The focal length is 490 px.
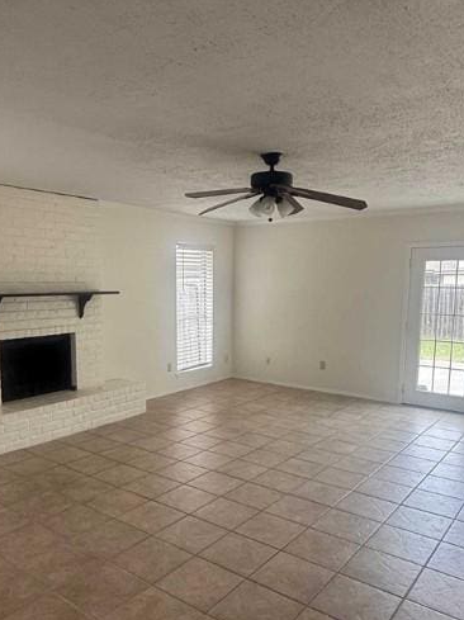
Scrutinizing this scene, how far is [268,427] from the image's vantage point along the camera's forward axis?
536 cm

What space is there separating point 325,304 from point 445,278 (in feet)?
5.29

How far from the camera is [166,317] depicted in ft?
22.1

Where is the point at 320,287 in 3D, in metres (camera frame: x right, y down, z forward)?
(1.24, -0.30, 7.17)

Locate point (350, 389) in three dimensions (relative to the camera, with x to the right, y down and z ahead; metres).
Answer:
(1.65, 1.14, 6.96)

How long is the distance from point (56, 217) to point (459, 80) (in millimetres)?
4105

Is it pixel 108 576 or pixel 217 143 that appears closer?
pixel 108 576

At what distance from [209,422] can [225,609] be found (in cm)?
320

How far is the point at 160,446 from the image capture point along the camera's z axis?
4.66 m

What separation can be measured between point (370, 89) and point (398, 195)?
122 inches

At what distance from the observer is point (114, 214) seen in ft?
19.6

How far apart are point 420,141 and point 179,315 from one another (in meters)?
4.29

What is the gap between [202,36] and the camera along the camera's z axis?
6.17 feet

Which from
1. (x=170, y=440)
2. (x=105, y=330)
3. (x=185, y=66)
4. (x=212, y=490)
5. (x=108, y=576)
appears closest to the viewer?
(x=185, y=66)

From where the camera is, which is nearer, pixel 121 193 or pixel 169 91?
pixel 169 91

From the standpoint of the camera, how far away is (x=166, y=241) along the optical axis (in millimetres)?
6674

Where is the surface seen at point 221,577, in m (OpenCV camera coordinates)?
(-0.06, 1.46, 2.58)

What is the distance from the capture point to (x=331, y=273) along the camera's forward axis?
7.05 m

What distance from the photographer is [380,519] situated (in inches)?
130

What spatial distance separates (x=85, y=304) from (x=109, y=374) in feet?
3.27

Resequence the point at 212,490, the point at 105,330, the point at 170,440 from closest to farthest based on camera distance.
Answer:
the point at 212,490 → the point at 170,440 → the point at 105,330

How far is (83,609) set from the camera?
2.29 metres
